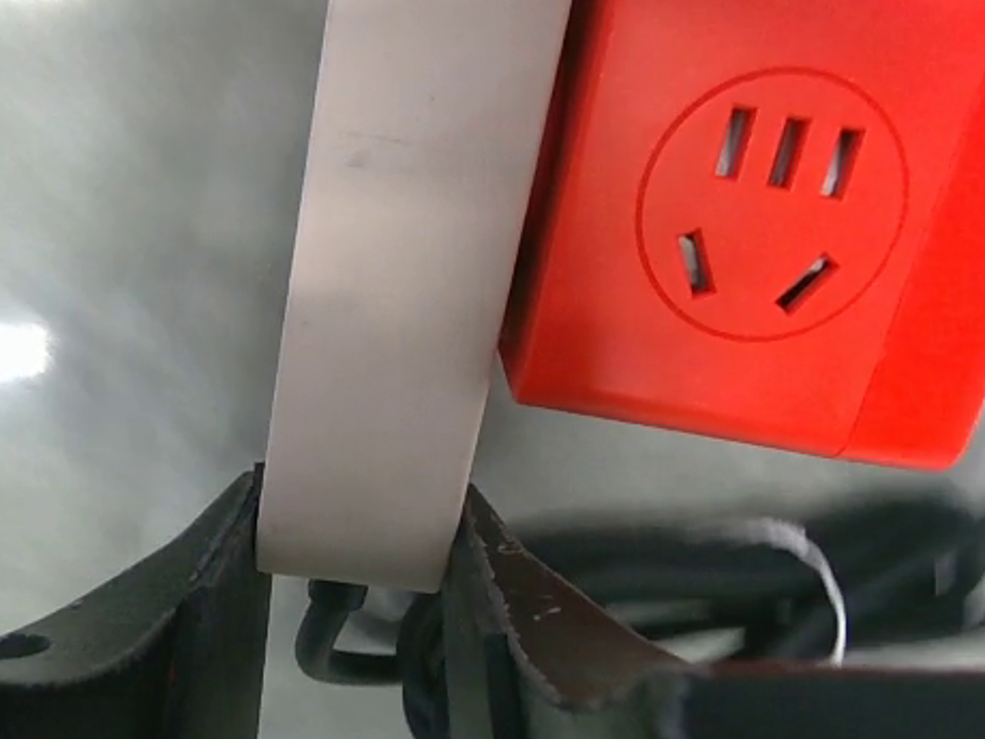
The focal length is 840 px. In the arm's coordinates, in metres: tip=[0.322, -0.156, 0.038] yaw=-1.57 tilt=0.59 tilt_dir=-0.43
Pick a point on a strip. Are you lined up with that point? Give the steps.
Strip: at (401, 198)
Spot straight below the gripper: (364, 494)
Offset right in the picture ≈ -0.002 m
Offset up in the picture ≈ 0.056 m
Picture right, in the arm's axes = (cos(yaw), sin(yaw)) = (cos(-1.57), sin(-1.57)) = (0.001, -1.000)
Picture up, in the arm's axes = (-sin(yaw), cos(yaw)) = (1.000, 0.001)
Move = offset right * picture right + offset up * picture up = -0.002 * (0.001, -1.000) + 0.056 * (1.000, 0.001) = (0.056, 0.002) m
New position = tip + move = (0.322, -0.156) + (0.056, 0.002) = (0.378, -0.154) m
Distance to move = sqrt(0.056^2 + 0.002^2) = 0.056 m
Lined up (within 0.02 m)? 0.056 >= 0.02, so no
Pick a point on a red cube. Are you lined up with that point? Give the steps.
Red cube: at (786, 176)
Spot straight below the gripper: (364, 494)
Offset right in the picture ≈ 0.040 m
Offset up in the picture ≈ 0.059 m
Picture right, in the arm's axes = (cos(yaw), sin(yaw)) = (cos(-1.57), sin(-1.57)) = (0.001, -1.000)
Picture up, in the arm's axes = (-sin(yaw), cos(yaw)) = (1.000, 0.001)
Move = offset right * picture right + offset up * picture up = 0.040 * (0.001, -1.000) + 0.059 * (1.000, 0.001) = (0.059, -0.040) m
New position = tip + move = (0.322, -0.156) + (0.059, -0.040) = (0.381, -0.196) m
Distance to move = sqrt(0.059^2 + (-0.040)^2) = 0.071 m
Lined up (within 0.02 m)? 0.071 >= 0.02, so no
